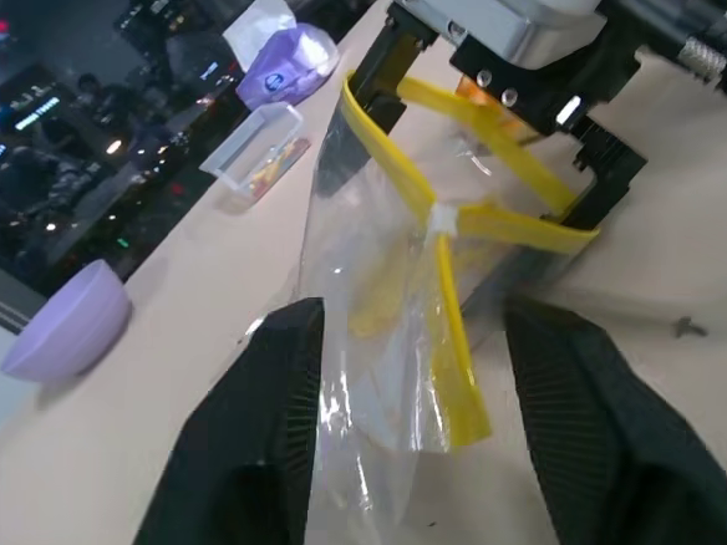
[INFO] distant one of the point at (615, 212), the point at (260, 71): The point at (260, 71).
[INFO] camera range to the point at (528, 264): 17.3 centimeters.
[INFO] the point at (202, 414) vs the point at (684, 183) nearer: The point at (202, 414).
[INFO] the point at (529, 271) camera distance: 17.5 centimeters.
[INFO] lens-to-point at (601, 147) distance: 15.5 centimeters.
